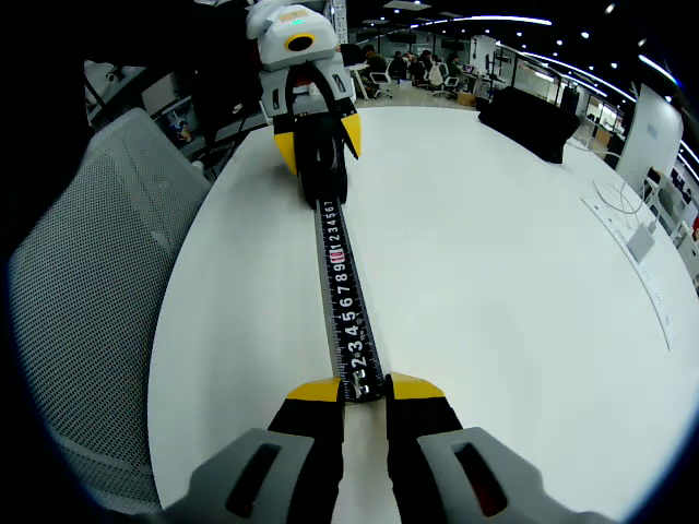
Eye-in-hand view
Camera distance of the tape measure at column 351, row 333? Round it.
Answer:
0.14 metres
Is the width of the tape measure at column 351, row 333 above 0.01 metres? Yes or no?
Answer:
yes
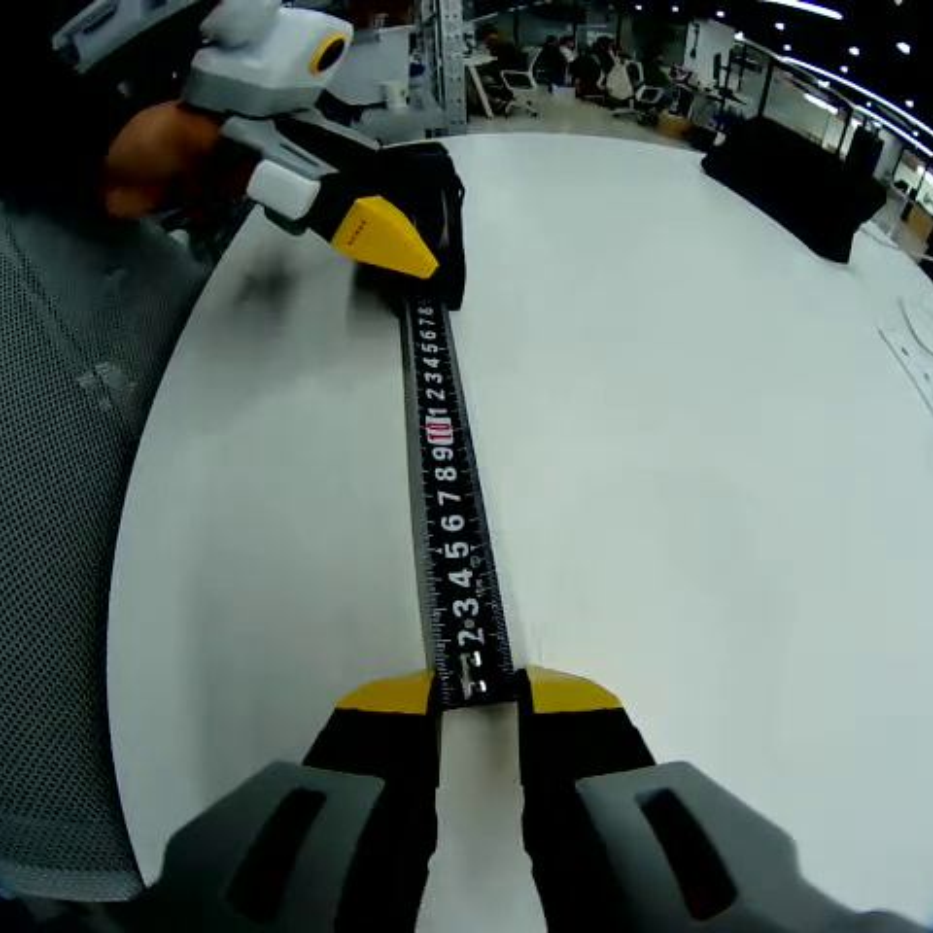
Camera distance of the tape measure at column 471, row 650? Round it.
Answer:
0.12 metres
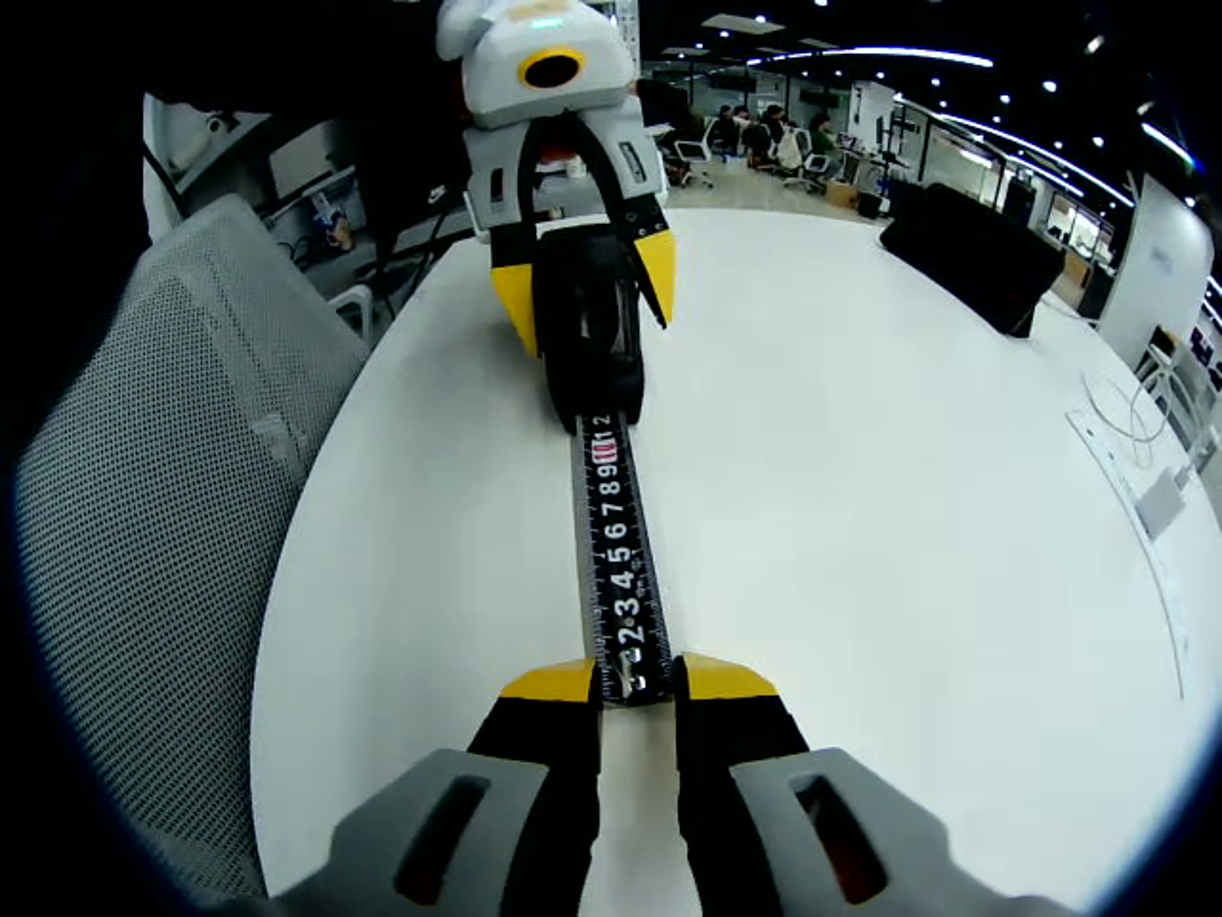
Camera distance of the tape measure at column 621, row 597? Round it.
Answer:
0.13 metres
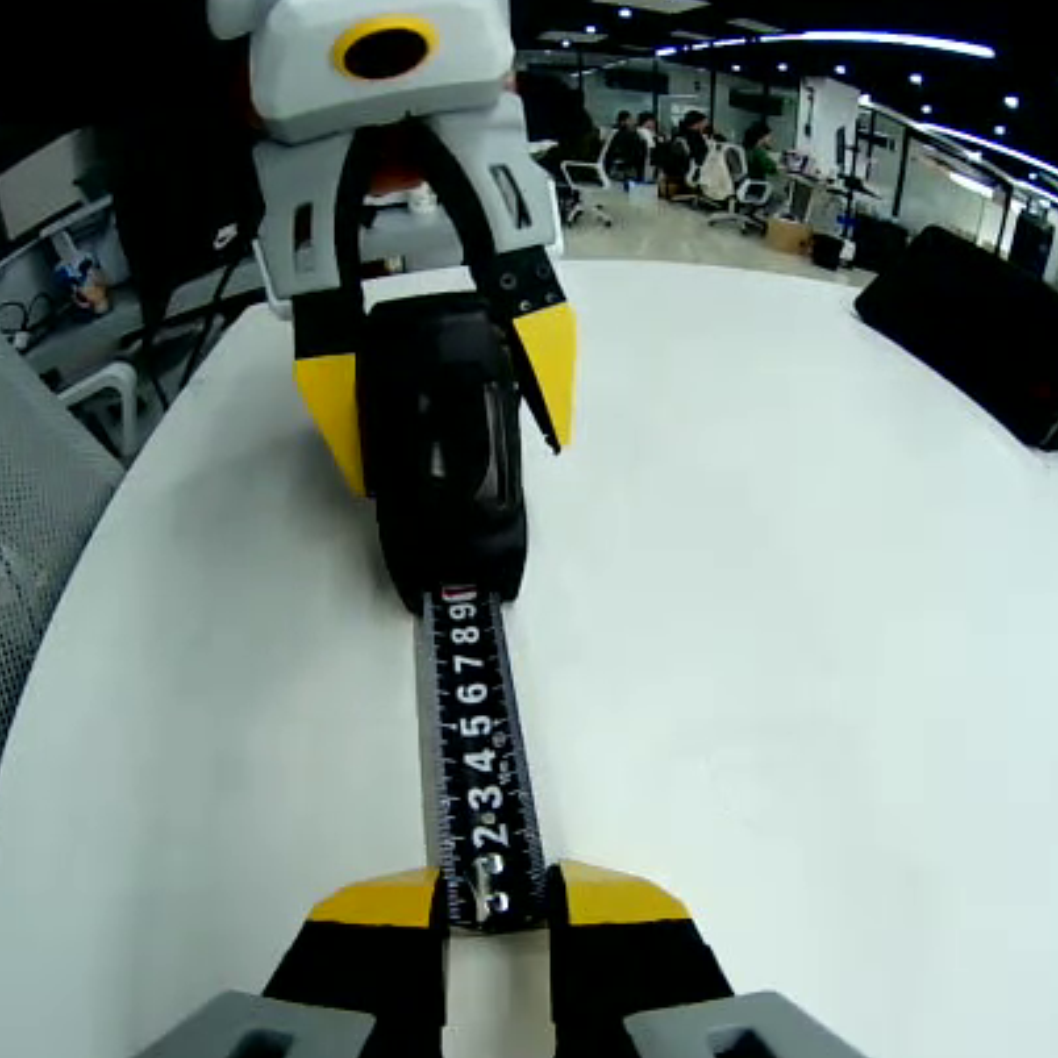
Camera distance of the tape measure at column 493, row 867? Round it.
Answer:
0.12 metres
